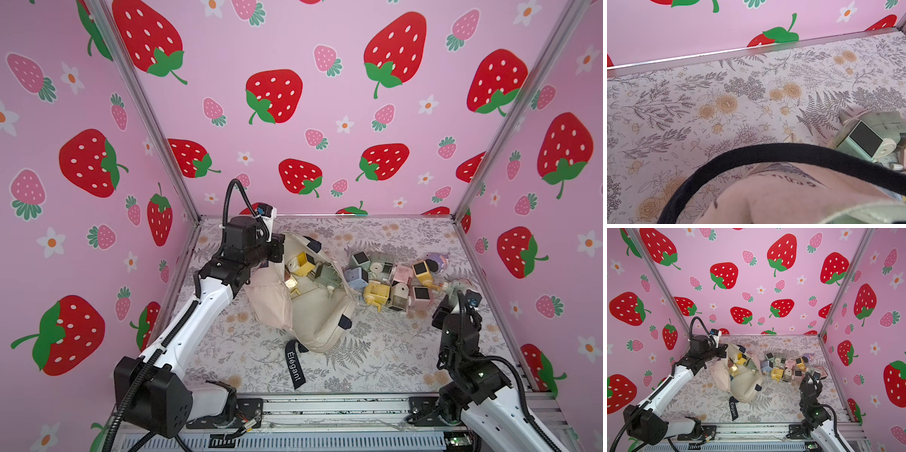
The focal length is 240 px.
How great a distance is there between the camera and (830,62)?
0.56 metres

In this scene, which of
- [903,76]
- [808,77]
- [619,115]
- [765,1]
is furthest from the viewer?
[903,76]

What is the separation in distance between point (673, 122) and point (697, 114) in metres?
0.04

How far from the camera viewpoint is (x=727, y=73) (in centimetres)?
49.6

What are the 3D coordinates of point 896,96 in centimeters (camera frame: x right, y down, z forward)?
(32.9, -3.5, 54.0)

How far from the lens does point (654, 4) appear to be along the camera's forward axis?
398 millimetres

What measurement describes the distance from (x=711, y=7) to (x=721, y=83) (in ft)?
0.45

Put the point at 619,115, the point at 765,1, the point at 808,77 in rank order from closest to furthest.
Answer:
the point at 619,115 < the point at 765,1 < the point at 808,77

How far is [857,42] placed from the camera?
622mm

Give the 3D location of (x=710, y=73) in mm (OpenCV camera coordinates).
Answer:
(-95, -75, 491)

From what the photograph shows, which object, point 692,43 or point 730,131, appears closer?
point 730,131

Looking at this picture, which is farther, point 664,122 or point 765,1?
point 765,1

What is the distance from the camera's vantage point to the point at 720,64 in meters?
0.51

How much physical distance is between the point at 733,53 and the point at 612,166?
0.30m

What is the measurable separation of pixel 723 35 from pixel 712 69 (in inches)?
2.82

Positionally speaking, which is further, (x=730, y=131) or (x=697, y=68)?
(x=697, y=68)

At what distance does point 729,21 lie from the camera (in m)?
0.47

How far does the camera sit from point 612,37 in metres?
0.41

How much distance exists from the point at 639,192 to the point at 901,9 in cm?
76.7

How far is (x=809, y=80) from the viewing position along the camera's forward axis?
1.717 feet

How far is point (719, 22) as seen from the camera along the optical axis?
469mm

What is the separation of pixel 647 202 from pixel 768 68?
0.32 m

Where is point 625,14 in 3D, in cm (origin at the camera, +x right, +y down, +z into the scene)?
(-21.4, -15.2, 39.4)
